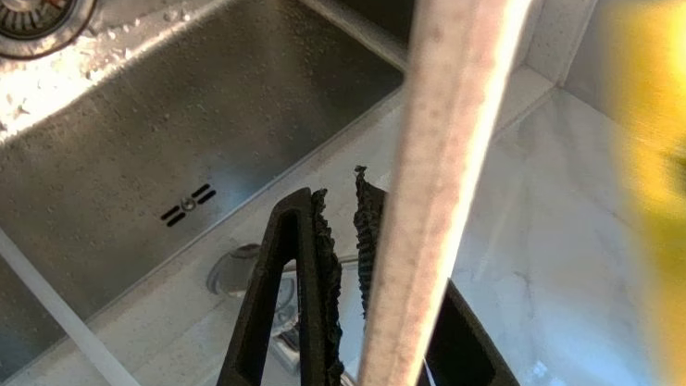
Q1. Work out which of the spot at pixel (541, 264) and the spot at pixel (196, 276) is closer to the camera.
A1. The spot at pixel (196, 276)

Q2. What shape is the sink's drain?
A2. Round

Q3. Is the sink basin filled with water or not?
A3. Not filled, just some droplets

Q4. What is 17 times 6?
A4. 17 times 6 is 102.

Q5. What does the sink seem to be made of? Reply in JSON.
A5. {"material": "metal"}

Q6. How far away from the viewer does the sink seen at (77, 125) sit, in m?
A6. 0.524 m

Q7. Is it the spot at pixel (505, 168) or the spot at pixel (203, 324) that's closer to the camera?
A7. The spot at pixel (203, 324)

